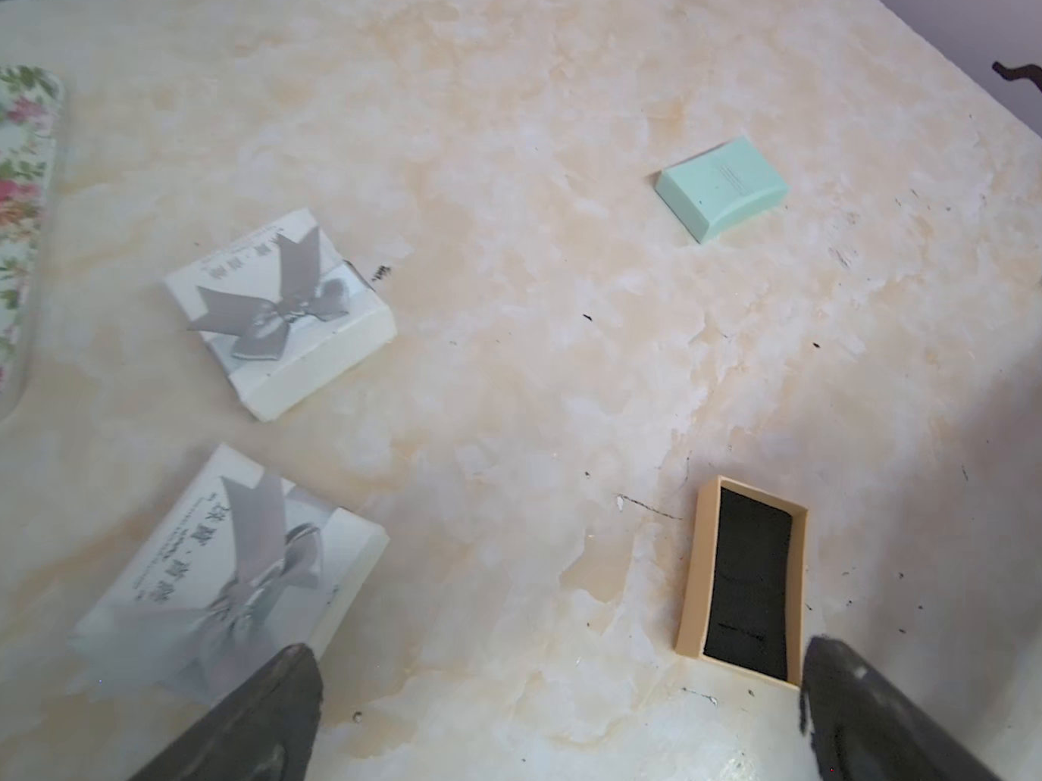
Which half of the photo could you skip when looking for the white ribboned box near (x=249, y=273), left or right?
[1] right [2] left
[1]
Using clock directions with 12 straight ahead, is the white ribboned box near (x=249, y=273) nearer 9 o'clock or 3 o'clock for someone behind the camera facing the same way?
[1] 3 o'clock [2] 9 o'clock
[2]
